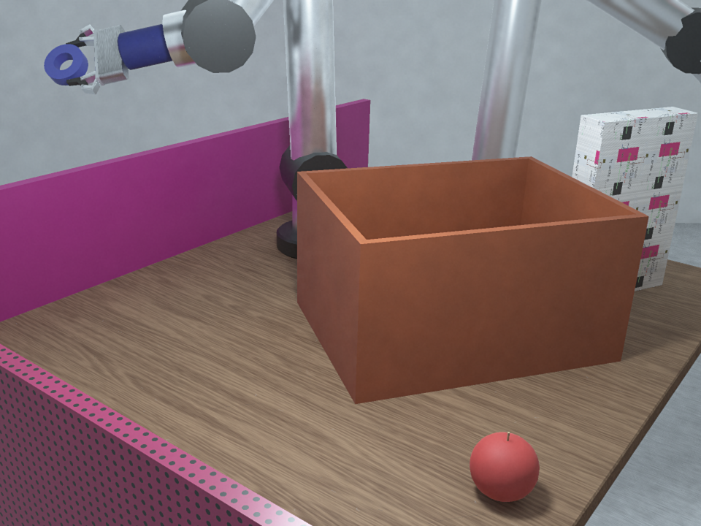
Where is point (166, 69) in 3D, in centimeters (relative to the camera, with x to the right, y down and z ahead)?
(-85.8, -90.2, 351.6)

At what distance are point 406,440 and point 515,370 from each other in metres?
0.212

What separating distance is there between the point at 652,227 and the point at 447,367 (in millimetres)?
504

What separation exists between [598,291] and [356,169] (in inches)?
15.60

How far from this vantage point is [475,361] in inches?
39.30

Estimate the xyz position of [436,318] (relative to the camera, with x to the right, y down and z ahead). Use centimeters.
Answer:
(10.8, 6.9, 95.1)

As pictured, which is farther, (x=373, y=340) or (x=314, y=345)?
(x=314, y=345)

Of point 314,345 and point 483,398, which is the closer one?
point 483,398

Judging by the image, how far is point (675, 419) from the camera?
228.3 cm

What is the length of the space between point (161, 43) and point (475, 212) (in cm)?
56.4

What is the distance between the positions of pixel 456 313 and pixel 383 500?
26.4cm

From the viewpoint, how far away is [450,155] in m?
3.725

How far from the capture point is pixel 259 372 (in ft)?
3.373

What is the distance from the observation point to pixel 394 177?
1.180 m

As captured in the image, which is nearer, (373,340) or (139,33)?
(373,340)

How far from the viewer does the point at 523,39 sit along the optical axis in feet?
4.230

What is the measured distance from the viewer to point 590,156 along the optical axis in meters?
1.163

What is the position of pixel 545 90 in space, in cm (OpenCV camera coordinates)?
(93.0, -82.2, 361.3)

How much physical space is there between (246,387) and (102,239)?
1.401 feet

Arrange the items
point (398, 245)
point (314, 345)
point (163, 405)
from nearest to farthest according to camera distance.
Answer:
point (398, 245) → point (163, 405) → point (314, 345)

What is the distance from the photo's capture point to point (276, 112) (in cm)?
361.2

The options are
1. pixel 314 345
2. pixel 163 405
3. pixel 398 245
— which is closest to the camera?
pixel 398 245

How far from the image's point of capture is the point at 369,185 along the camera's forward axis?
1171mm
